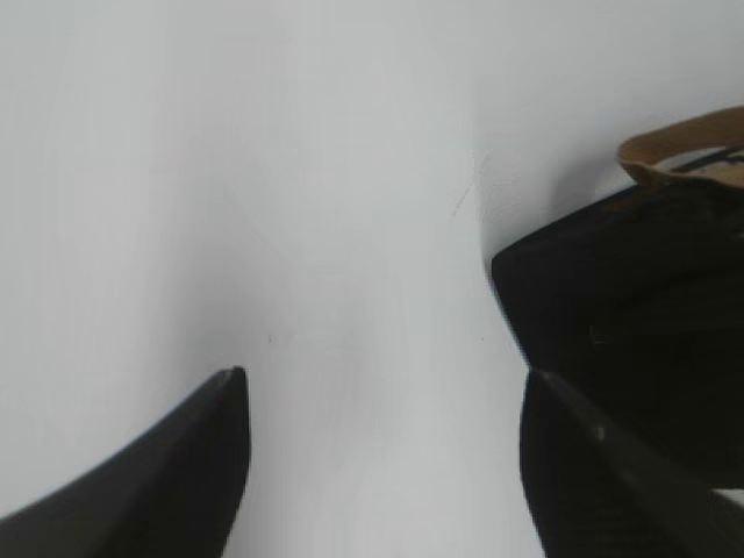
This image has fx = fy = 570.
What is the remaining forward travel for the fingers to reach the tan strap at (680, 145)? About 11.2 inches, forward only.
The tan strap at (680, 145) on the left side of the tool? No.
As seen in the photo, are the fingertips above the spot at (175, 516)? Yes.
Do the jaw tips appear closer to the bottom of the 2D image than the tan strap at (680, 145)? Yes.
